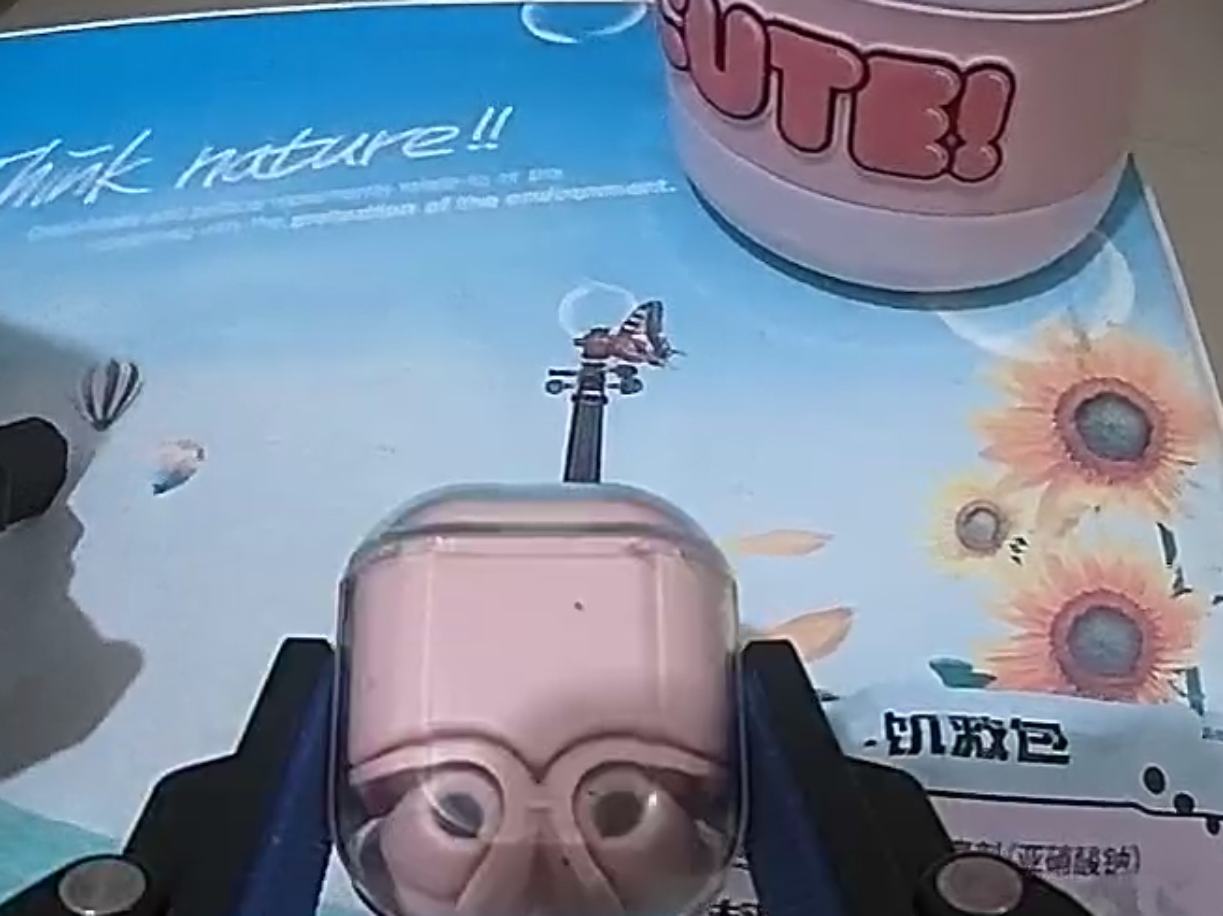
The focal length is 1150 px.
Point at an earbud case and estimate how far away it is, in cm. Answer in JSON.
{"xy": [541, 733], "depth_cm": 10.1}
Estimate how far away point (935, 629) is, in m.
0.18
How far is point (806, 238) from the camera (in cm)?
21.7
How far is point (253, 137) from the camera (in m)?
0.29
